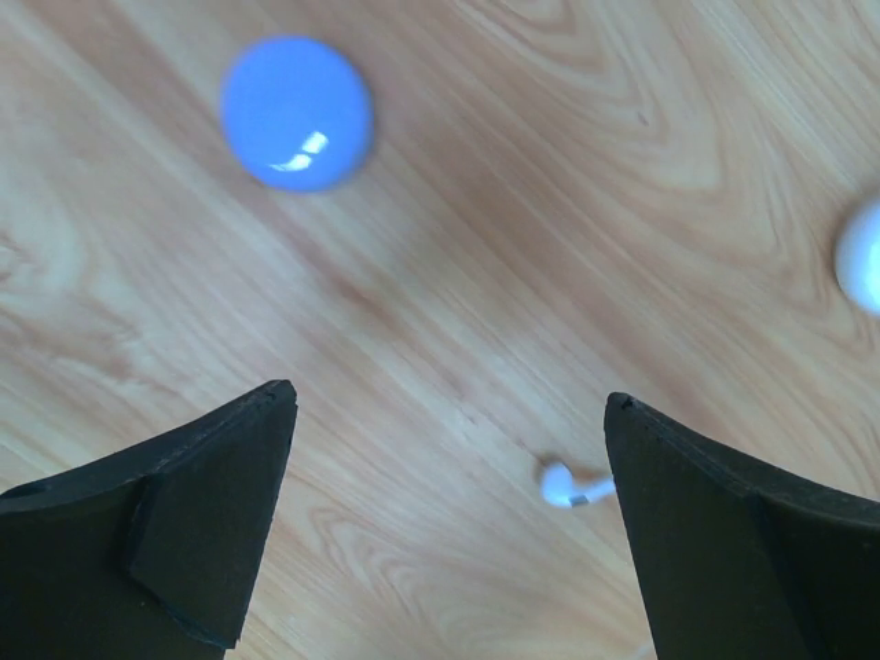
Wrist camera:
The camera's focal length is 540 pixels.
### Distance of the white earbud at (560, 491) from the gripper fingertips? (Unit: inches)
4

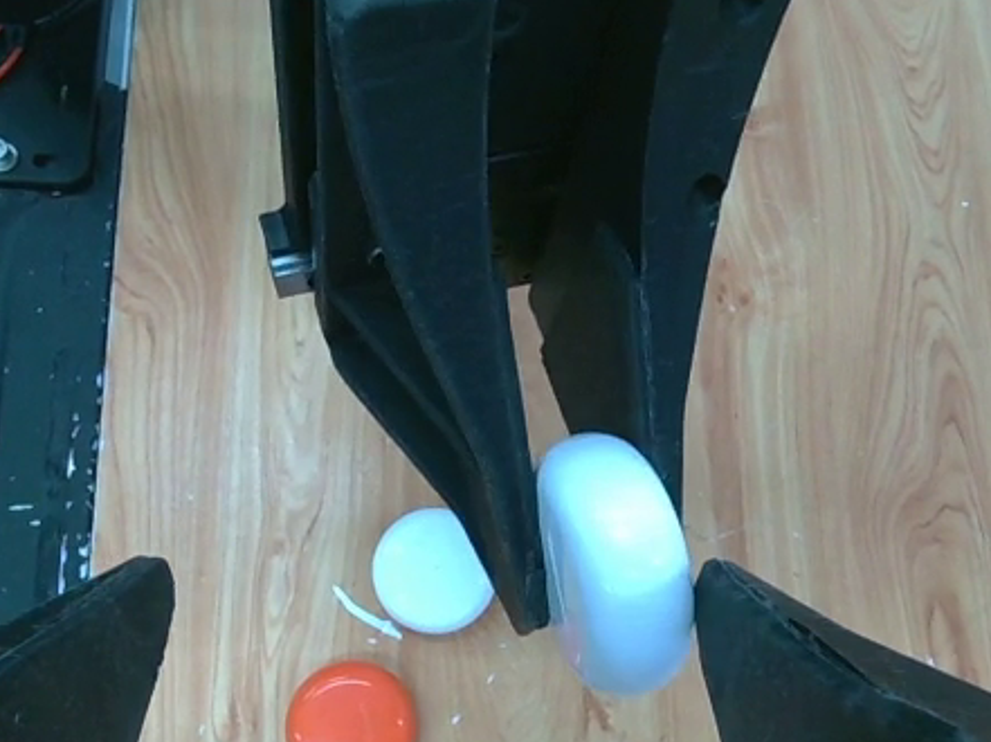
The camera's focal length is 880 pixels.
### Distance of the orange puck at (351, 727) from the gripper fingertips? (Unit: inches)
8

